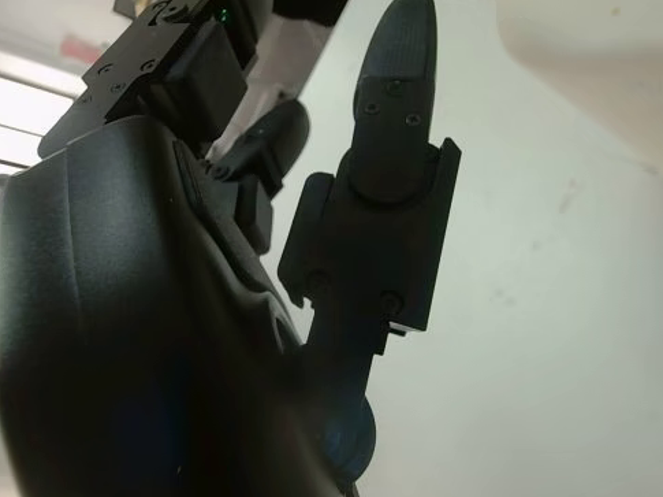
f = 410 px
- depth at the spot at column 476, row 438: 29.8 cm
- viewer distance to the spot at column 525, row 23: 13.2 cm
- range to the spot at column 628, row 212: 24.3 cm
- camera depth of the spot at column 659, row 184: 23.3 cm
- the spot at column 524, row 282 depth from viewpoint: 28.6 cm
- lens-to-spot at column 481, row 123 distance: 33.2 cm
